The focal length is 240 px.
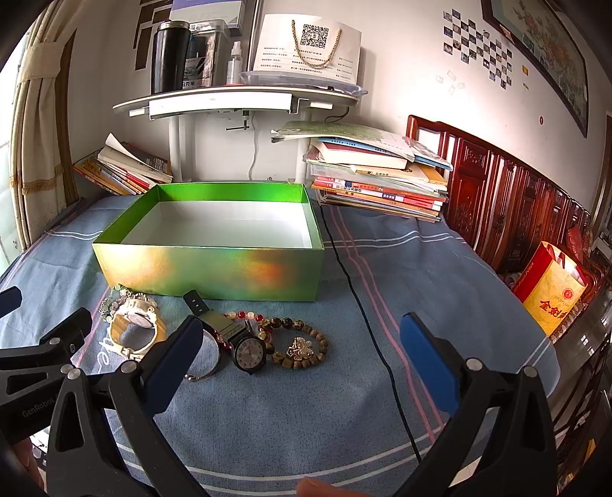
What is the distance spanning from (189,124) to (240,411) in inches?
26.16

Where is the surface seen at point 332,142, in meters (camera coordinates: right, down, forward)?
(0.055, -0.195, 0.401)

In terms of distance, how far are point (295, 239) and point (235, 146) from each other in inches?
15.45

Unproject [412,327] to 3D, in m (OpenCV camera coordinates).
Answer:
(0.048, 0.035, 0.091)

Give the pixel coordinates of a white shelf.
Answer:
[237, 101]

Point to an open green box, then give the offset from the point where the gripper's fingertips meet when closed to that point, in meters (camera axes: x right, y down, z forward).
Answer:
(209, 268), offset (-0.095, -0.017, 0.095)

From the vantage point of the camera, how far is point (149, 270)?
21.9cm

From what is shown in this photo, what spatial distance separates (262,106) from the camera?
1.017ft

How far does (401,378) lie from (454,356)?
0.15 meters

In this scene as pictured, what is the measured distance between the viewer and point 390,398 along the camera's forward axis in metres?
0.17

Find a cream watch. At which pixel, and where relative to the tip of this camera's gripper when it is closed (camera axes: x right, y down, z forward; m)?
(134, 325), offset (-0.185, 0.047, 0.071)

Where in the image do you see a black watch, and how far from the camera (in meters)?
(249, 348), 0.179 meters

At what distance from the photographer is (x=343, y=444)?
0.433 ft

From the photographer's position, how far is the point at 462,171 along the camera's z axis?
2.193 feet

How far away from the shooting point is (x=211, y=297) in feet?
0.81

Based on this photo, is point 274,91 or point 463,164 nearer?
point 274,91

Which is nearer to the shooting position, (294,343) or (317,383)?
(317,383)

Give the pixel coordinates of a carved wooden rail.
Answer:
(516, 195)

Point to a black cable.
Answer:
(369, 328)

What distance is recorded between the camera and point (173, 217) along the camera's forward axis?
382 millimetres

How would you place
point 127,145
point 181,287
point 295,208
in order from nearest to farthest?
1. point 181,287
2. point 295,208
3. point 127,145

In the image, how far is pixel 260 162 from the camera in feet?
2.07

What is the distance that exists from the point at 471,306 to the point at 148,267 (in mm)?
419
